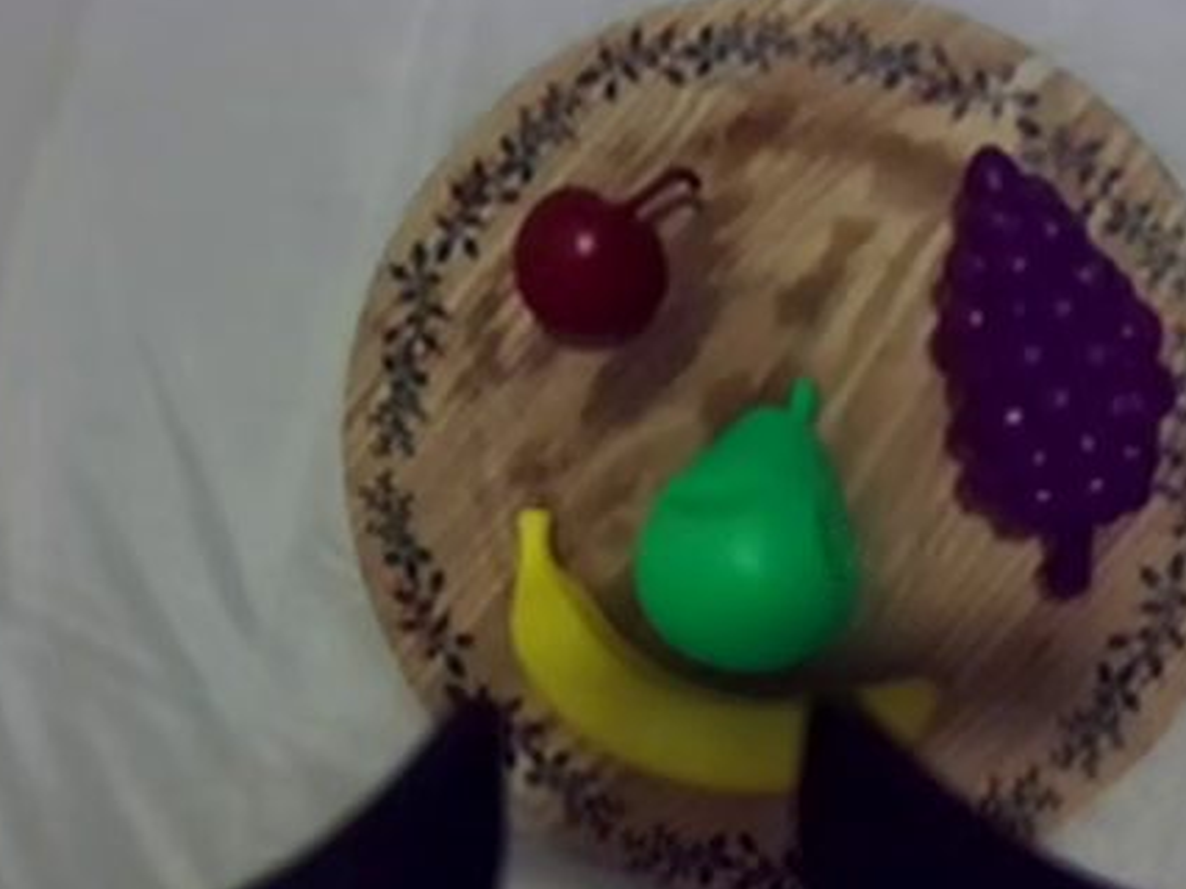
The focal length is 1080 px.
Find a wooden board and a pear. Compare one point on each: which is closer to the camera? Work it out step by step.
Wooden board: pixel (829, 95), depth: about 35.1 cm
Pear: pixel (745, 562), depth: about 31.1 cm
Compare the depths: 31.1 < 35.1
Answer: pear
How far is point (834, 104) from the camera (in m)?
0.35
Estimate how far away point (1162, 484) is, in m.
0.32
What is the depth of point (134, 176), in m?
0.45
